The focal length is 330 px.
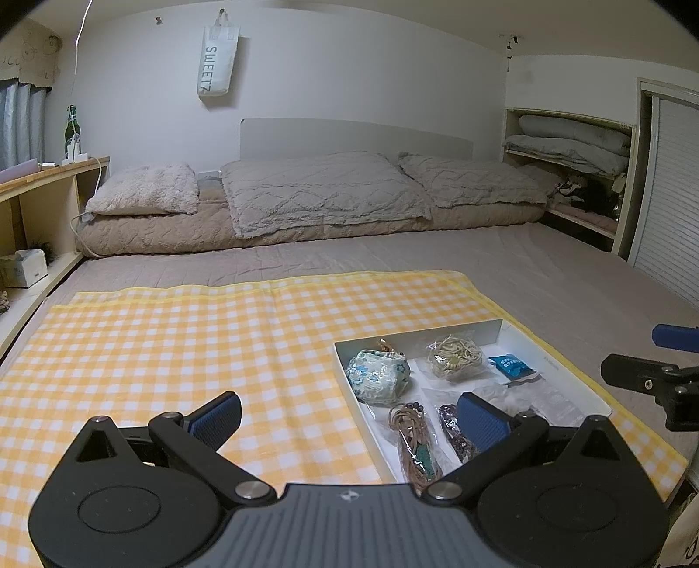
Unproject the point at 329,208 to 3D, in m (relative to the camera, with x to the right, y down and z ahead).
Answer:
(-0.062, -0.360, 1.017)

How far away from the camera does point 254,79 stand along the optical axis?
3.254 ft

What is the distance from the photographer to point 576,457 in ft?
0.202

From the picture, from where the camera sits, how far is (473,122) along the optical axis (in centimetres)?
140.2

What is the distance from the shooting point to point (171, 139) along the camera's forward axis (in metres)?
0.997

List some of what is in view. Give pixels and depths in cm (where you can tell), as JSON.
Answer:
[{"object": "blue sachet", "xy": [511, 366], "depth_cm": 46.1}, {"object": "yellow checked cloth", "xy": [175, 341], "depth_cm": 50.5}, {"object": "bagged brown cord", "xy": [413, 441]}, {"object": "shallow white box", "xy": [568, 380], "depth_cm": 39.6}, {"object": "floral drawstring pouch", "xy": [379, 376], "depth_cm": 41.3}, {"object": "bagged dark bead string", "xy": [452, 426]}]

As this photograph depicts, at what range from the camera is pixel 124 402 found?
35.8cm

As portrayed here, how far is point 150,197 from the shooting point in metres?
0.807

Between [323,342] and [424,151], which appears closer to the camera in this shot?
[323,342]

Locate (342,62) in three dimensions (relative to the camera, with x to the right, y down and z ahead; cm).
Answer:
(-2.7, -108.8, 106.1)

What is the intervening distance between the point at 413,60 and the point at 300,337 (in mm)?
1420

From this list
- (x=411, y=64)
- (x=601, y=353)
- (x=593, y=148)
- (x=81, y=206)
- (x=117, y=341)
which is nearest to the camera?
(x=117, y=341)

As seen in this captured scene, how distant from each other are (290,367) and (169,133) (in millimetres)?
1128

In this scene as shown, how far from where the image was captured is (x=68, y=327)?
1.533 ft

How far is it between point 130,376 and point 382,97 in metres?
1.424

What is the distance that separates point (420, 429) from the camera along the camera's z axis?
13.93 inches

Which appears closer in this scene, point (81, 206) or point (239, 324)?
point (239, 324)

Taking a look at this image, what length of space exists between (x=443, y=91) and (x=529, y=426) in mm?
1699
